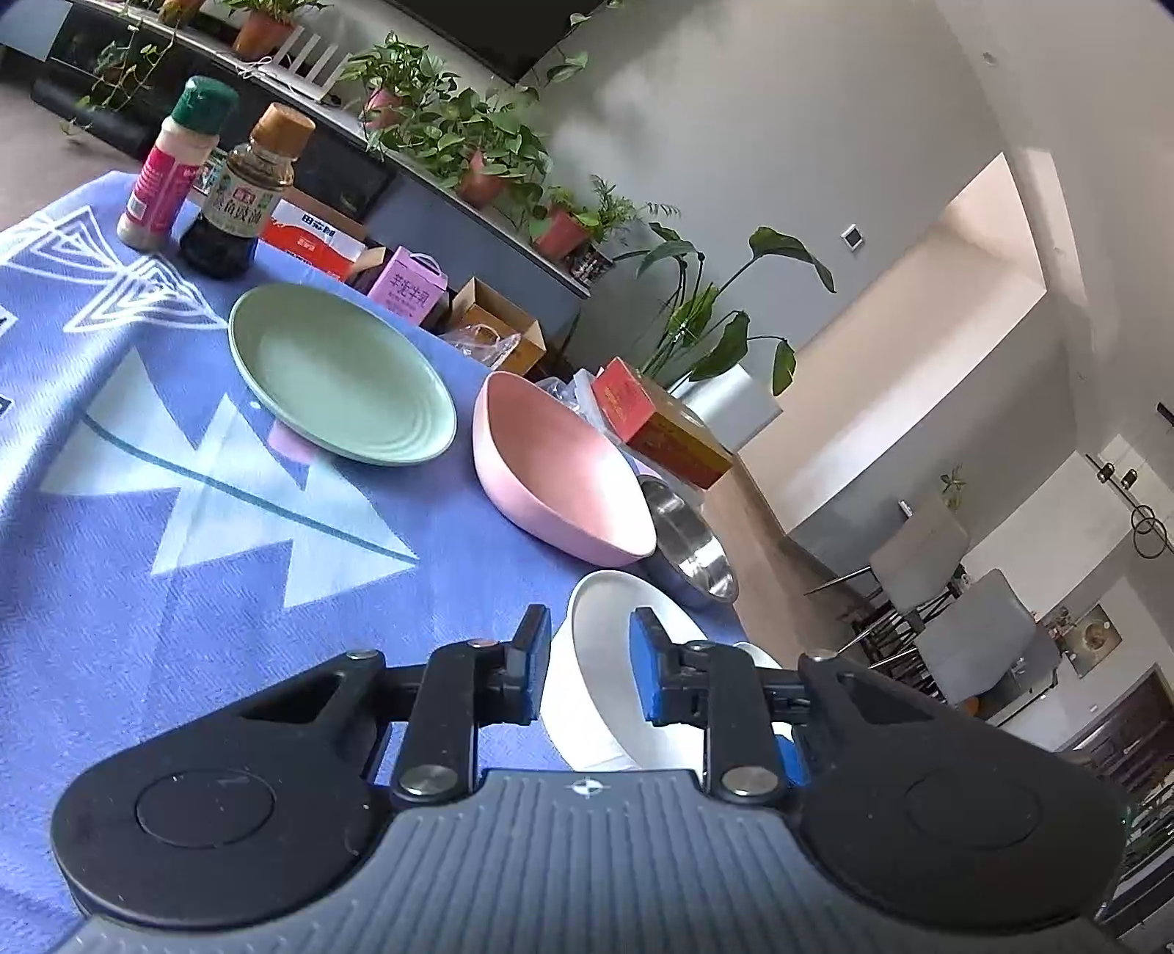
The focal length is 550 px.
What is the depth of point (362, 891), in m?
0.04
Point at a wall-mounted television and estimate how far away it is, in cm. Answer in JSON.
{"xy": [507, 34], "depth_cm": 103.6}
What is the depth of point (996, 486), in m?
2.87
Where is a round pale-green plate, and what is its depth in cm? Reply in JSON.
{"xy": [336, 372], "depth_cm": 25.5}
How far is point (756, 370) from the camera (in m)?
1.96
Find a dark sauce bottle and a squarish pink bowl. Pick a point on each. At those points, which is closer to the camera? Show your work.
Dark sauce bottle: pixel (221, 240), depth ≈ 21.6 cm
Squarish pink bowl: pixel (548, 468), depth ≈ 34.6 cm
Compare the depths: 21.6 < 34.6
Answer: dark sauce bottle
